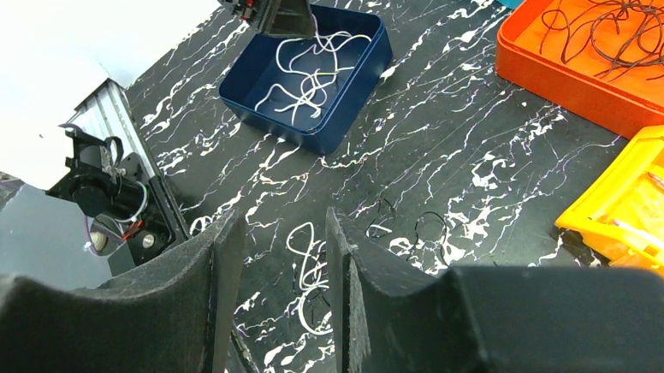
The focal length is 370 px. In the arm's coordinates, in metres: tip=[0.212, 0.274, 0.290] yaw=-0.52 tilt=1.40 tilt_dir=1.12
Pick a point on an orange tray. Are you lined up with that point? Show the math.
Orange tray: at (620, 103)
Spot straight below the gripper: (400, 310)
Offset right in the image ≈ 0.227 m
Offset up in the image ≈ 0.151 m
Image right, in the arm's axes = (cos(yaw), sin(yaw)) = (cos(-0.52), sin(-0.52)) = (0.868, -0.497)
Image up, in the arm's axes = (-sin(yaw), cos(yaw)) = (0.497, 0.868)
Move = offset right × image right + offset up × image up = 0.227 × (0.868, -0.497) + 0.151 × (0.497, 0.868) = (0.272, 0.018) m
Goal = tip + move = (0.212, 0.274) + (0.272, 0.018) = (0.484, 0.292) m
Distance to move = √(0.272² + 0.018²) = 0.273 m
Lined up (within 0.02 m)? 0.273 ≥ 0.02, so no
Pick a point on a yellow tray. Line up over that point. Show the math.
Yellow tray: at (623, 198)
Spot straight below the gripper: (400, 310)
Offset right in the image ≈ 0.205 m
Offset up in the image ≈ 0.071 m
Image right, in the arm's axes = (cos(yaw), sin(yaw)) = (cos(-0.52), sin(-0.52)) = (0.868, -0.497)
Image up, in the arm's axes = (-sin(yaw), cos(yaw)) = (0.497, 0.868)
Move = offset right × image right + offset up × image up = 0.205 × (0.868, -0.497) + 0.071 × (0.497, 0.868) = (0.213, -0.040) m
Goal = tip + move = (0.212, 0.274) + (0.213, -0.040) = (0.425, 0.234) m
Distance to move = √(0.213² + (-0.040)²) = 0.217 m
Lined up already (within 0.02 m)? 0.217 ≥ 0.02, so no
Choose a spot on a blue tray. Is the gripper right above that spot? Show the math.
Blue tray: at (316, 133)
Spot straight below the gripper: (400, 310)
Offset right in the image ≈ -0.061 m
Offset up in the image ≈ 0.193 m
Image right, in the arm's axes = (cos(yaw), sin(yaw)) = (cos(-0.52), sin(-0.52)) = (0.868, -0.497)
Image up, in the arm's axes = (-sin(yaw), cos(yaw)) = (0.497, 0.868)
Move = offset right × image right + offset up × image up = -0.061 × (0.868, -0.497) + 0.193 × (0.497, 0.868) = (0.043, 0.198) m
Goal = tip + move = (0.212, 0.274) + (0.043, 0.198) = (0.255, 0.472) m
Distance to move = √(0.043² + 0.198²) = 0.203 m
Lined up (within 0.02 m)? 0.203 ≥ 0.02, so no
